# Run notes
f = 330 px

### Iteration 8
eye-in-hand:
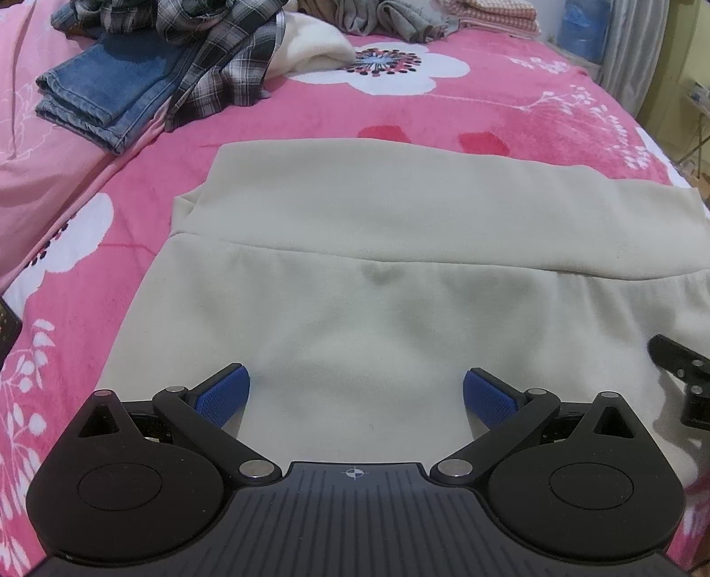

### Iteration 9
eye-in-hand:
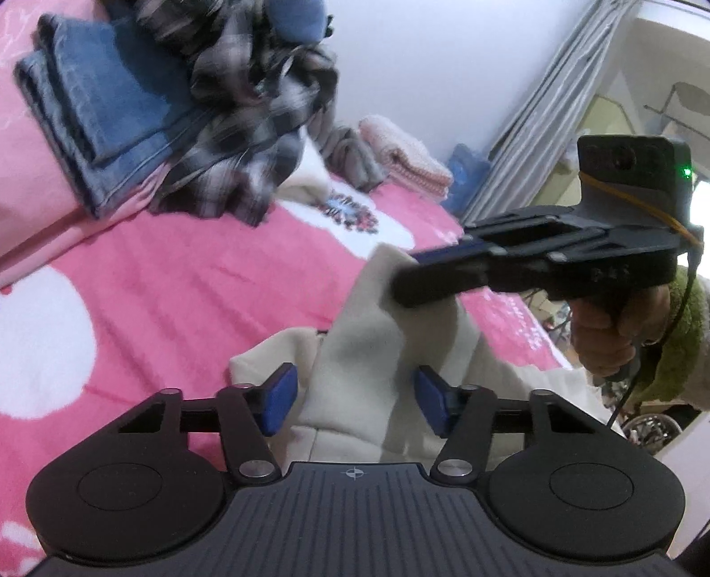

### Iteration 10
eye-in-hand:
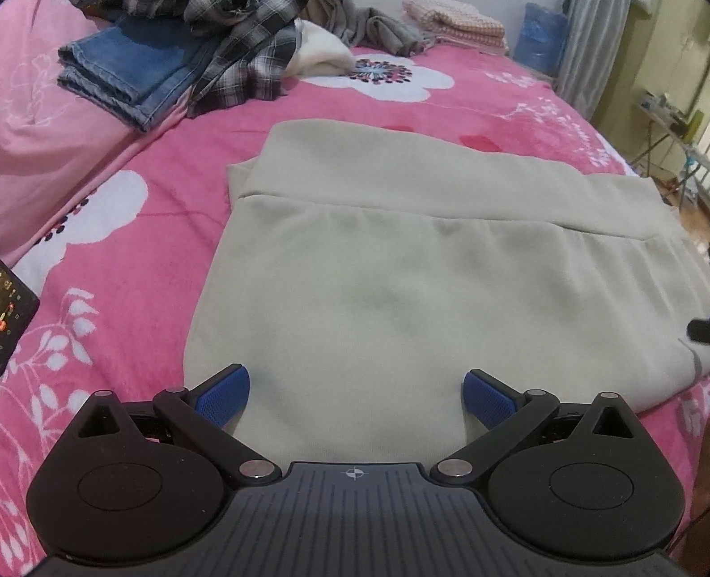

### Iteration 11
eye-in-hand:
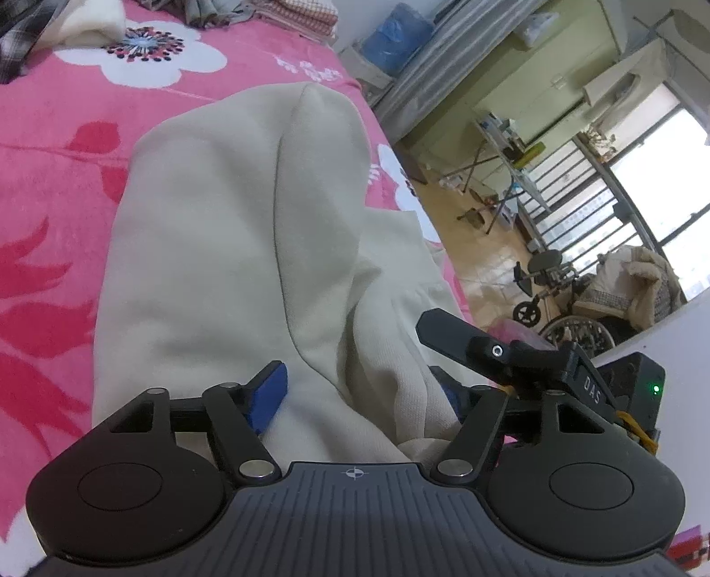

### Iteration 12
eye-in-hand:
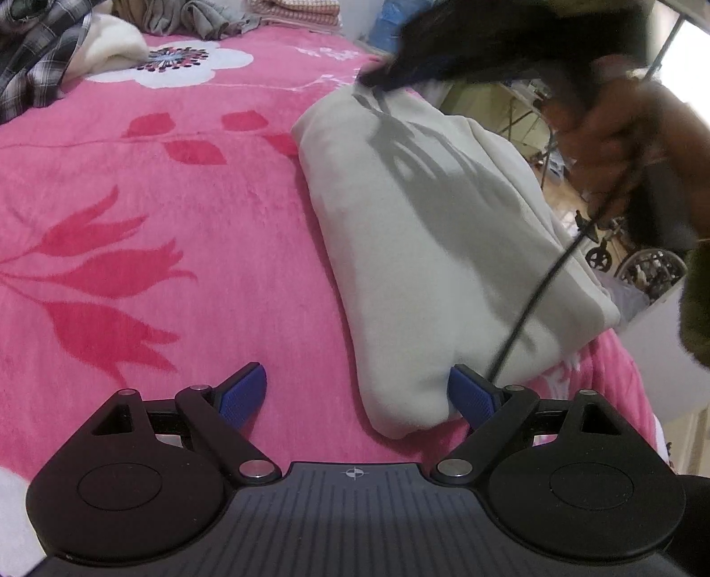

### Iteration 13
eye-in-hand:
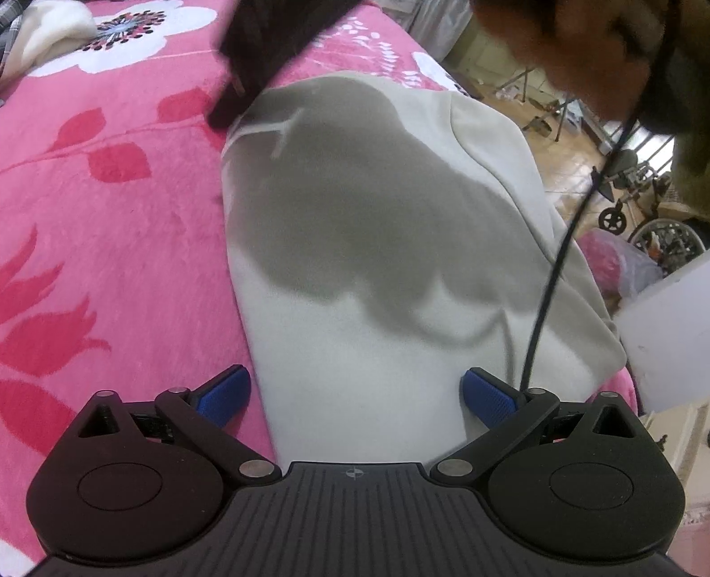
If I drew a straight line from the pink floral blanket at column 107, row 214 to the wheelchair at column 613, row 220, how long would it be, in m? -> ~1.942 m
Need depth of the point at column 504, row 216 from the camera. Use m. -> The camera is 0.193 m from the point at column 504, row 216.
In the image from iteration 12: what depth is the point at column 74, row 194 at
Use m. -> It's roughly 0.168 m from the lens.
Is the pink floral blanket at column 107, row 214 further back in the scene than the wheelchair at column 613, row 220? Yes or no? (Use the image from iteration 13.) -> No
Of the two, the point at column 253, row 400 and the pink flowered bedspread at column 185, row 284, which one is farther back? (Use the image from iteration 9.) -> It would be the pink flowered bedspread at column 185, row 284.
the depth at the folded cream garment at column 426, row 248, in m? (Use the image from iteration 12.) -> The folded cream garment at column 426, row 248 sits about 0.178 m away.
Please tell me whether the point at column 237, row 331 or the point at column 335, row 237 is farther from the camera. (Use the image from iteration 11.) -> The point at column 335, row 237 lies farther out.
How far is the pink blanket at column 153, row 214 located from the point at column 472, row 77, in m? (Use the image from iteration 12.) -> Roughly 0.215 m.
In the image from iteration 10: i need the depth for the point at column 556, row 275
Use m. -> 0.189 m.
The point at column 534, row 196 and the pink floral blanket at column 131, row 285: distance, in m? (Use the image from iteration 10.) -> Roughly 0.290 m in a straight line.
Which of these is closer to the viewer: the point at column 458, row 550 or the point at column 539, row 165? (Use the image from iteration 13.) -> The point at column 458, row 550.
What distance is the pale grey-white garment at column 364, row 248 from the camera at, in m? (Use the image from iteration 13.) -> It's about 0.147 m away.
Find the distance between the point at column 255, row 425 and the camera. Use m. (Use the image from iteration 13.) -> Close to 0.138 m.
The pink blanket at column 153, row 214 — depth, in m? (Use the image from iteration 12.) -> About 0.186 m.
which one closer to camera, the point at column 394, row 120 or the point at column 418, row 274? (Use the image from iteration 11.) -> Should be the point at column 418, row 274.
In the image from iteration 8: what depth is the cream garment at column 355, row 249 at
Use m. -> 0.169 m, roughly.
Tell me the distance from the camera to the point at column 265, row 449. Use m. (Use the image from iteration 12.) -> I'd estimate 0.134 m.
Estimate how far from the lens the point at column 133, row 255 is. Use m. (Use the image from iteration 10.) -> It's roughly 0.195 m from the lens.
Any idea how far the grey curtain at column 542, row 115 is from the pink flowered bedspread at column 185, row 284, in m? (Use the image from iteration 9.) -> roughly 2.023 m
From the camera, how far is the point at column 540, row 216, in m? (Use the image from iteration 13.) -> Estimated at 0.210 m.
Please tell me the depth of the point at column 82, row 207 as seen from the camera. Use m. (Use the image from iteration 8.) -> The camera is 0.248 m from the point at column 82, row 207.
